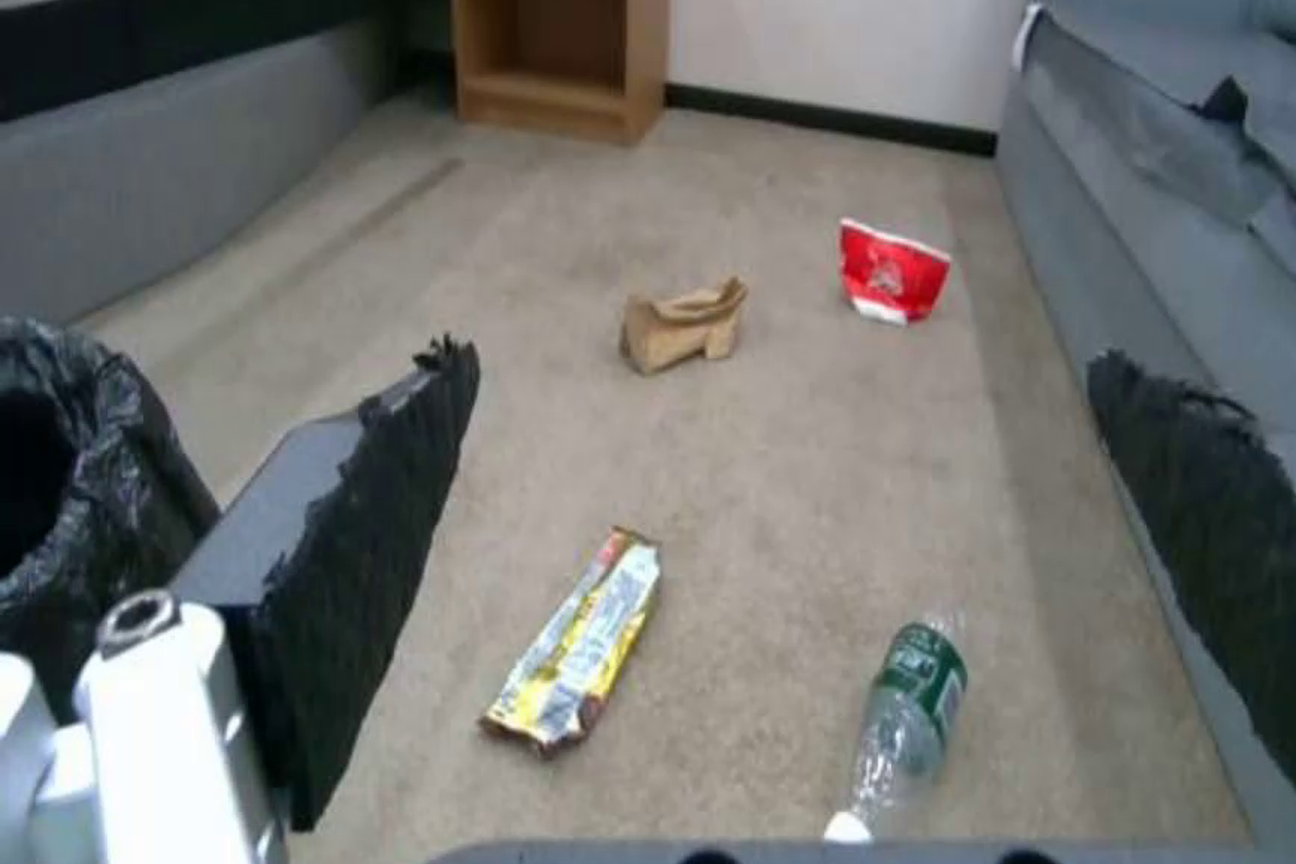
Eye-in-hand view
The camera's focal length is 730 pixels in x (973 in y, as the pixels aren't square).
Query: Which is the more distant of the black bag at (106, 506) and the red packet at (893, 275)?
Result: red packet
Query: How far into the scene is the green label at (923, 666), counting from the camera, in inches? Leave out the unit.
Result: 20.0
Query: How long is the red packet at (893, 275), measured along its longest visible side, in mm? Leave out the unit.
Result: 142
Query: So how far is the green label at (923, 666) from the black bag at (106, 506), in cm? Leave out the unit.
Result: 45.6
